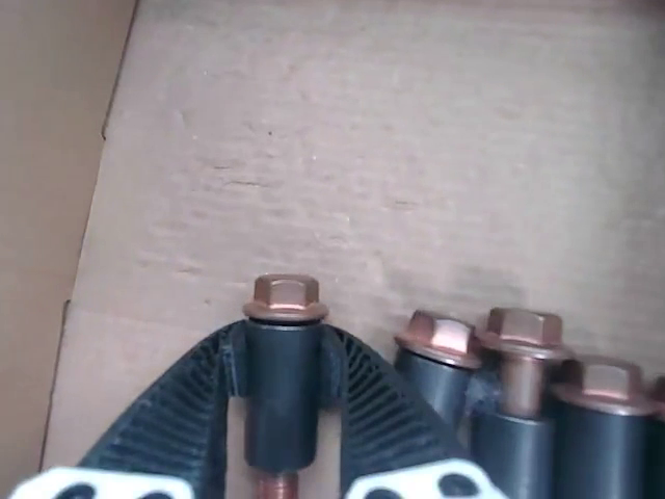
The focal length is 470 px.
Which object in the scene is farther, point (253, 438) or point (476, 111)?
point (476, 111)

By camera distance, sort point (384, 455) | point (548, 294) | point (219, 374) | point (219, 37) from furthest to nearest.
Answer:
1. point (219, 37)
2. point (548, 294)
3. point (219, 374)
4. point (384, 455)

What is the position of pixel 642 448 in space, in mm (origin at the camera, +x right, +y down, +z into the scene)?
(68, 44, 101)

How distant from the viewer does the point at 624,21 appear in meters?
0.13

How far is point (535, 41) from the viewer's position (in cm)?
13.2

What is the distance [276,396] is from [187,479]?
35 millimetres

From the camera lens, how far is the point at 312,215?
13.8cm

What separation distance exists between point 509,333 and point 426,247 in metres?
0.03

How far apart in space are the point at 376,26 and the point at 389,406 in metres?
0.11

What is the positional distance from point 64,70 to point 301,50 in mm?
66

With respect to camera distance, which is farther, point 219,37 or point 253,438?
point 219,37

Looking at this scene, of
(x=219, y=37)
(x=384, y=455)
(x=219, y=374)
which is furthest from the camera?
(x=219, y=37)

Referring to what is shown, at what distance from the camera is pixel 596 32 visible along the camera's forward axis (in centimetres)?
12.9

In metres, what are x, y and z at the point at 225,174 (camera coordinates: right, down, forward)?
(-0.030, -0.021, 0.143)

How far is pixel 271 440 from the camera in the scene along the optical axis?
0.11m

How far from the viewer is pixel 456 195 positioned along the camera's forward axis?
132 mm

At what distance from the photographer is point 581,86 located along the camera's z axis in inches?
5.07

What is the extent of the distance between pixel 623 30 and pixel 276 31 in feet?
0.32

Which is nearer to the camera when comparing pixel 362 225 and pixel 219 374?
pixel 219 374

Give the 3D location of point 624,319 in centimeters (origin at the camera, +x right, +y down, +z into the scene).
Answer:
(7.7, 2.0, 12.3)

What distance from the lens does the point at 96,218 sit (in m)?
0.15

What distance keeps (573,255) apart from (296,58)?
96 millimetres

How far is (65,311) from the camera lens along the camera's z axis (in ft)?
0.48
